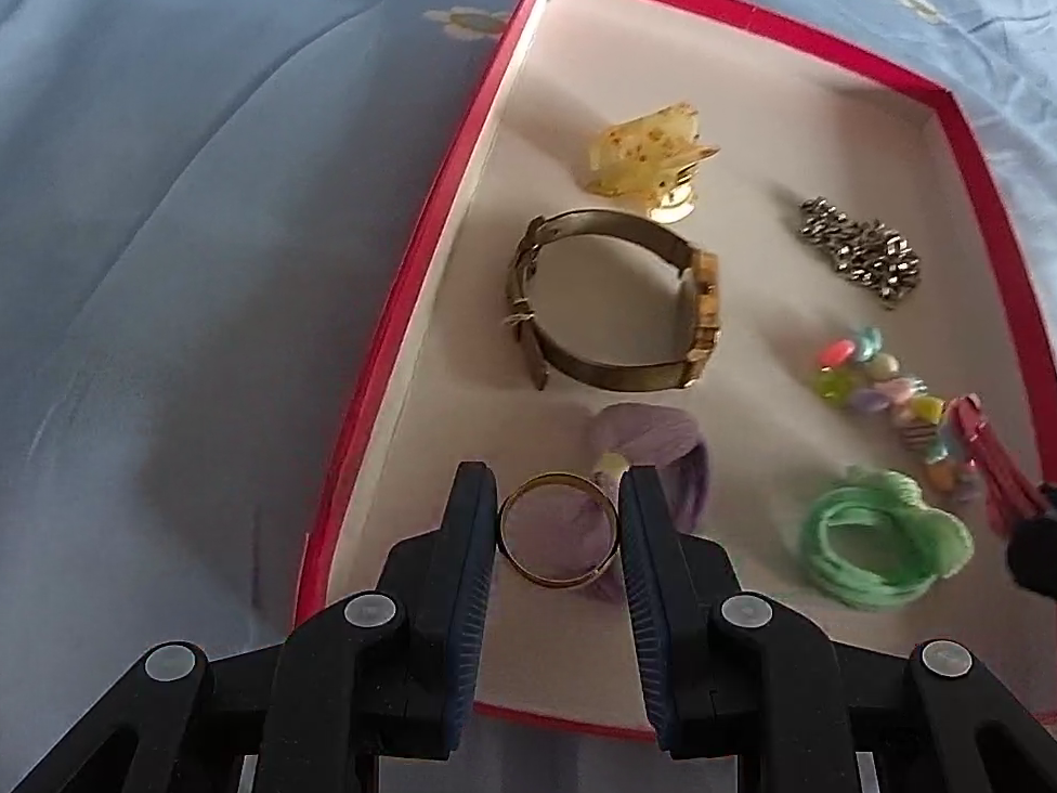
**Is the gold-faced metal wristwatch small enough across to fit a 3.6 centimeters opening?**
no

